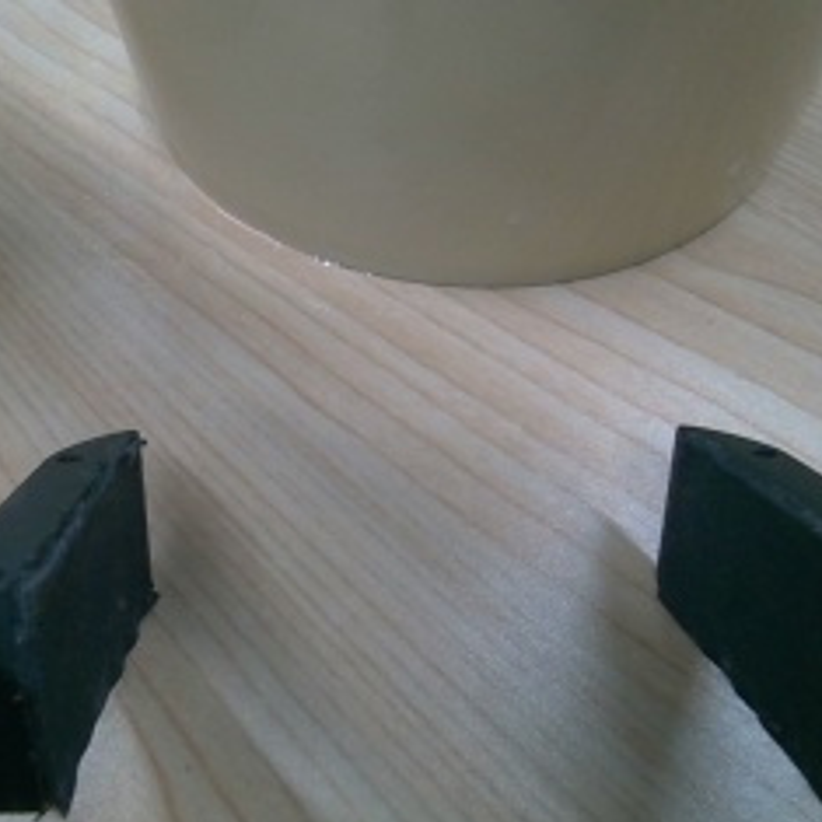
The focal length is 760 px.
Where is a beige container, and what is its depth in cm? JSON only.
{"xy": [459, 141], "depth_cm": 10.6}
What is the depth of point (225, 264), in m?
0.134
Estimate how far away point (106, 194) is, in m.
0.143
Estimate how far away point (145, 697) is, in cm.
9.7
